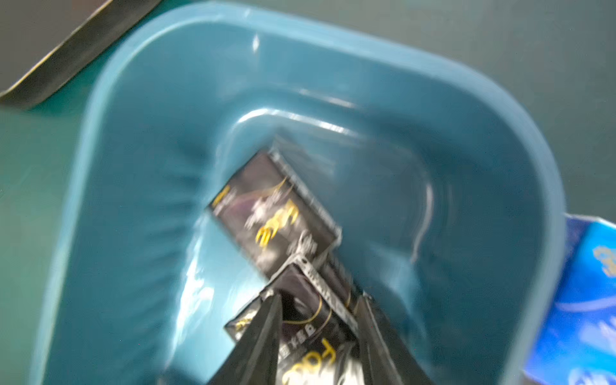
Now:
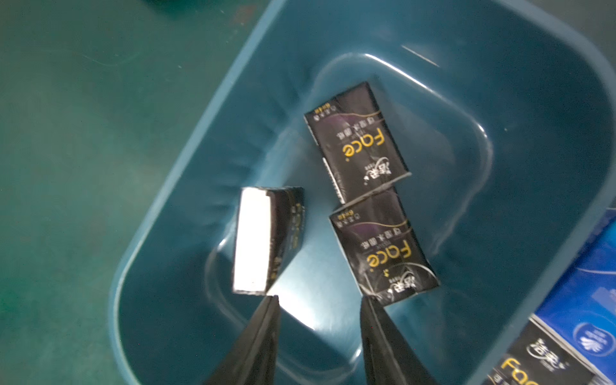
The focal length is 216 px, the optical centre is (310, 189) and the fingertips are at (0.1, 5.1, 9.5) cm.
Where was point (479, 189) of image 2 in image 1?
[428, 227]
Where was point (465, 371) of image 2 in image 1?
out of view
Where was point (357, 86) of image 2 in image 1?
[254, 156]
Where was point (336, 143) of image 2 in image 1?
[247, 234]
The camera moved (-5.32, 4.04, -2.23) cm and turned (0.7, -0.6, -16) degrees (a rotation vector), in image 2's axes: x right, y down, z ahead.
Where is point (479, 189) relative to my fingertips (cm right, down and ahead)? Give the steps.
Same point in image 1: (428, 227)
Lens distortion: small
Without the rotation = (428, 227) rotated by (-0.7, 0.6, 16) degrees = (416, 262)
Shift in y = 262 − 189 = 73 px
Pixels from centre = 262 − 189 = 73 px
Depth = (focal length × move down − pixels from centre × move ahead) ÷ shift = (216 × 4.04 − 73 × (-2.23)) ÷ 73 = (872.64 − (-162.79)) ÷ 73 = 1035.43 ÷ 73 = 14.2 cm
Right of the camera = (x − centre x) × depth ÷ focal length = (479 − 310) × 14.2 ÷ 216 = 11.1 cm
Down from the camera = (y − centre y) × depth ÷ focal length = (189 − 189) × 14.2 ÷ 216 = 0.0 cm
From the fingertips = (right, down, depth) − fingertips = (11.1, 0.0, 14.2) − (0.1, 5.1, 9.5) = (11.0, -5.1, 4.7) cm
Between the fingers? no
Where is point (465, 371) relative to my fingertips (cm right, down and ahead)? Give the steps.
Same point in image 1: out of view, so can't triangulate
Depth ≈ 10.1 cm
Right of the camera ≈ 7.2 cm
Down from the camera ≈ 8.0 cm
From the fingertips = (right, down, depth) − fingertips = (7.2, 8.0, 10.1) − (0.1, 5.1, 9.5) = (7.1, 2.9, 0.6) cm
Between the fingers? no
